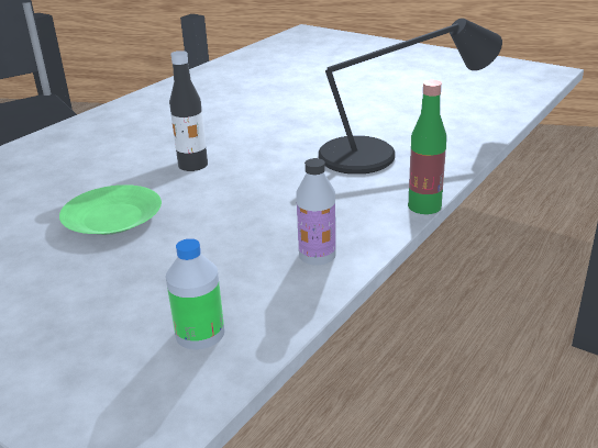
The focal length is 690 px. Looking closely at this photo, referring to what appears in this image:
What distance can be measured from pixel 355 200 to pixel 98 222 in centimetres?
45.7

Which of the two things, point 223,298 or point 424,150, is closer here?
point 223,298

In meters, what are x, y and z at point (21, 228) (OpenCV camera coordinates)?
(-0.480, 0.008, 1.223)

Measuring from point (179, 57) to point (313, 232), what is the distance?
0.462 meters

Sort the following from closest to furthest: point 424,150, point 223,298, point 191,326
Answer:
point 191,326
point 223,298
point 424,150

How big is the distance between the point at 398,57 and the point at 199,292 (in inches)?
50.99

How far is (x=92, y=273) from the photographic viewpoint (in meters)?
1.096

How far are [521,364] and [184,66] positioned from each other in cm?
133.3

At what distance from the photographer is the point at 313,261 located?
3.574 ft

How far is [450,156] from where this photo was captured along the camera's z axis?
55.52 inches

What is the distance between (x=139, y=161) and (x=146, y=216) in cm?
25.7

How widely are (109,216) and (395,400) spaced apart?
104.0 centimetres

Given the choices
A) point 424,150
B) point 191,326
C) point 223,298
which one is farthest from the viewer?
point 424,150

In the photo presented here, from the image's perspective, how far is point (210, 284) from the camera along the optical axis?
0.894 meters

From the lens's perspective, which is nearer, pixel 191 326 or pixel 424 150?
pixel 191 326

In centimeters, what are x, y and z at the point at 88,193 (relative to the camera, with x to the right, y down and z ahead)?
(-38.3, -5.5, 128.0)

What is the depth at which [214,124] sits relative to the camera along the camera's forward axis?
5.234 feet

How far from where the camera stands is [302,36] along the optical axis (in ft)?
7.177

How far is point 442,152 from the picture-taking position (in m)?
1.160

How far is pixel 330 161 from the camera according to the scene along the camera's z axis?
1369 mm

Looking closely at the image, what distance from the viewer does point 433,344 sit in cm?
211.5

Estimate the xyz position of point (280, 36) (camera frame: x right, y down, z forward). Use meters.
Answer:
(-0.057, -0.594, 2.195)
